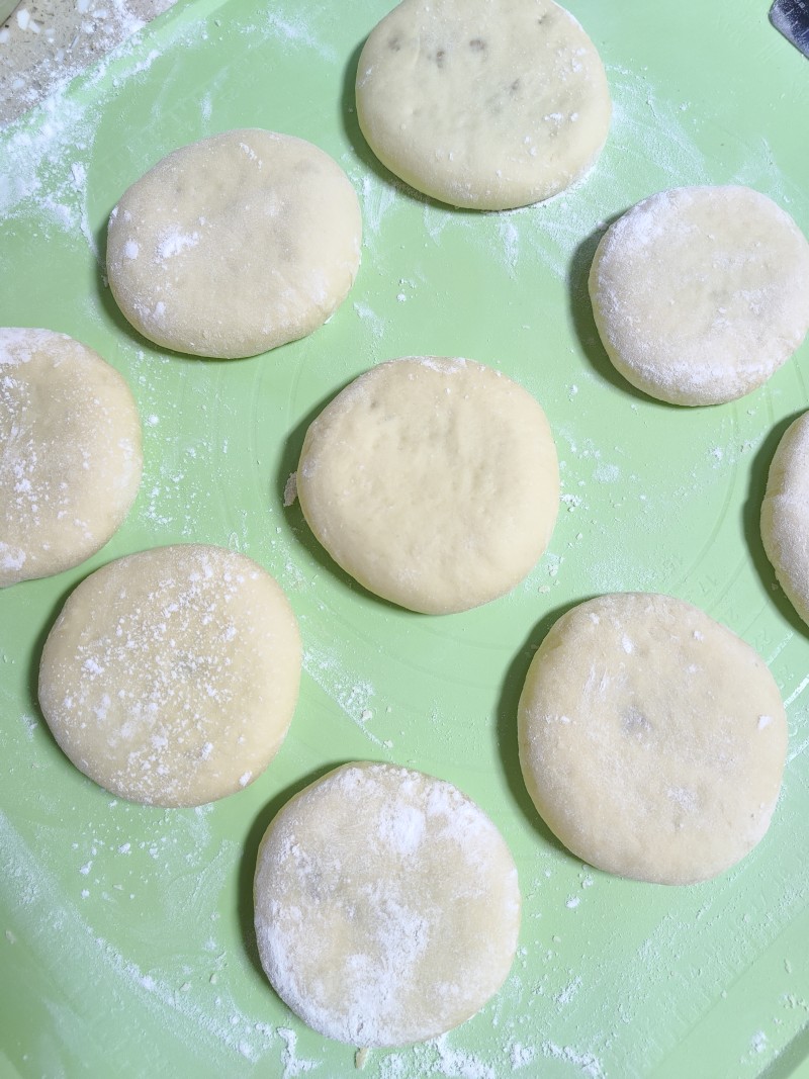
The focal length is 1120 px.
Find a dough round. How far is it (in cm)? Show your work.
Position in the image: (650, 739)
Edge pixels: (588, 601), (713, 875)
Span in the image = sqrt((713 - 588)**2 + (875 - 601)**2) = 301 px
Actual span ~ 8.5 cm
Distance from the camera = focal length * actual span / span in the image = 1120 * 8.5 / 301 = 31.6 cm
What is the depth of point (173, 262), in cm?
33.2
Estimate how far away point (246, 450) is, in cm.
34.0
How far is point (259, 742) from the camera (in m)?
0.313
